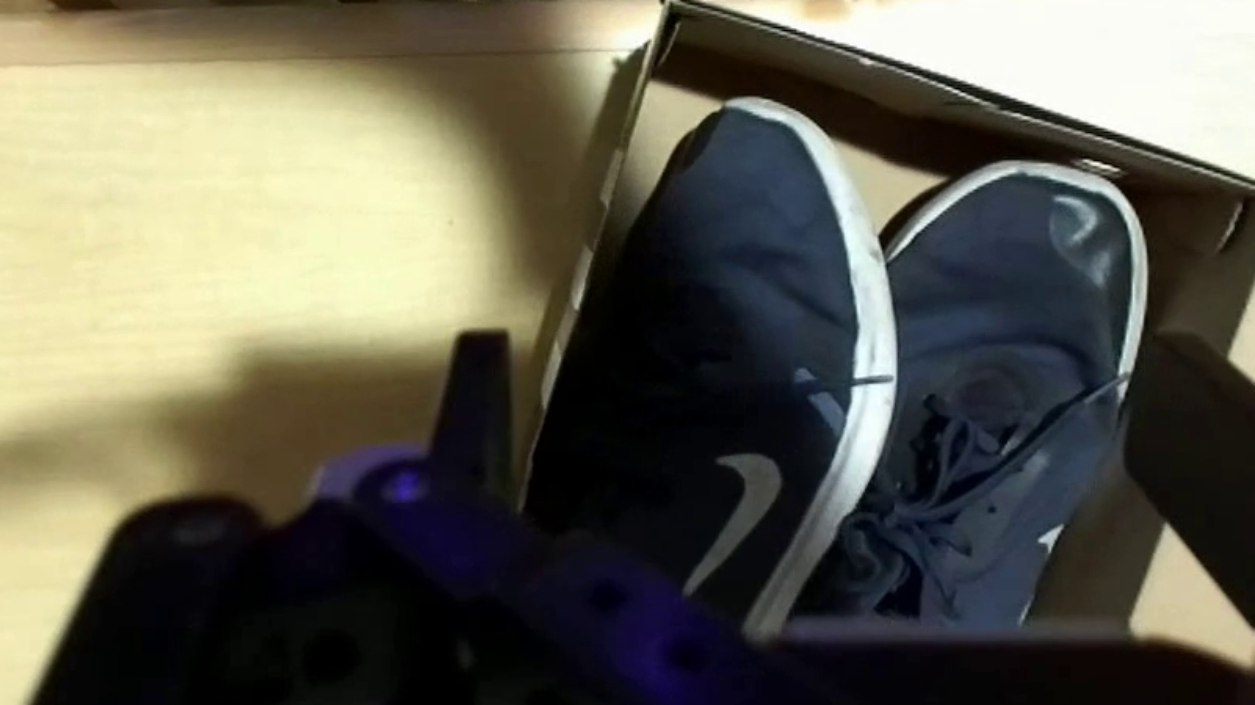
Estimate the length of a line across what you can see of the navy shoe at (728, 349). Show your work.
Real span ≈ 13.2 cm
Opposite edges: (602, 286), (886, 430)
Span in the image = √((886 - 602)² + (430 - 286)²) = 318 px
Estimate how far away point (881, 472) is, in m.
0.44
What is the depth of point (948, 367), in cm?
46.0
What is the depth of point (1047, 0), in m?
0.51
